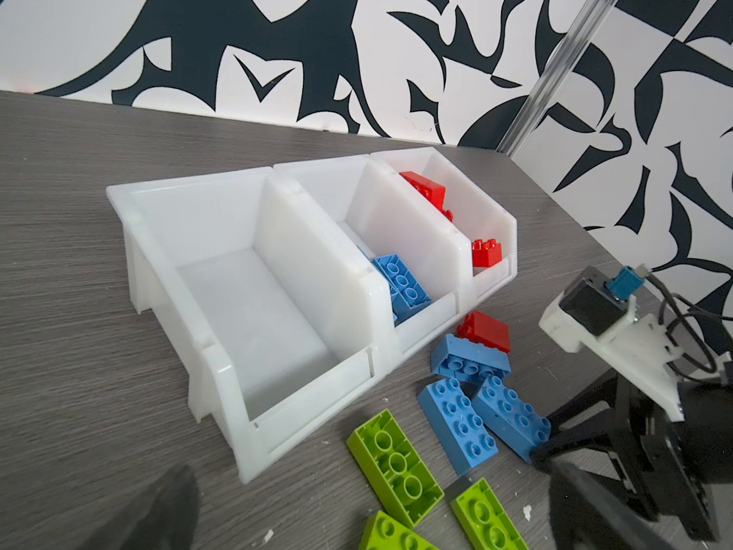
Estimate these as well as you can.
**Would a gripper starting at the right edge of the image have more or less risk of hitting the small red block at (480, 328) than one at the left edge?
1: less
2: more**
2

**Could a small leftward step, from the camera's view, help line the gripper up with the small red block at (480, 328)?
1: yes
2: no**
2

